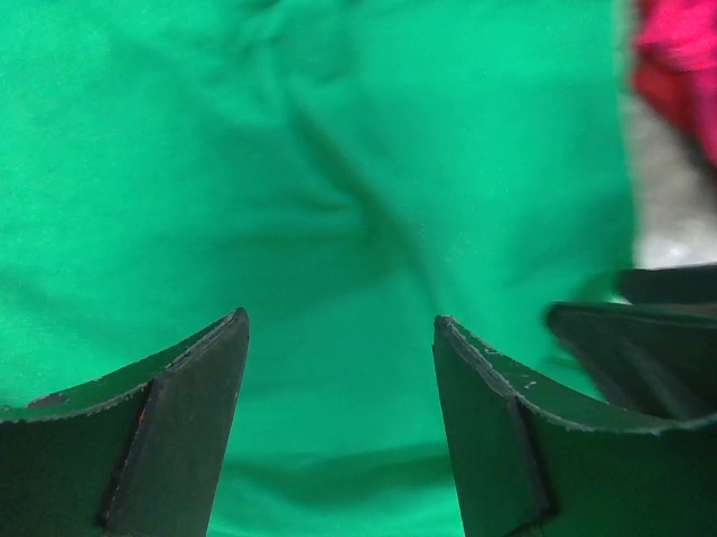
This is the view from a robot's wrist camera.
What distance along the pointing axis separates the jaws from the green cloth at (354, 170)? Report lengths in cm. 8.7 centimetres
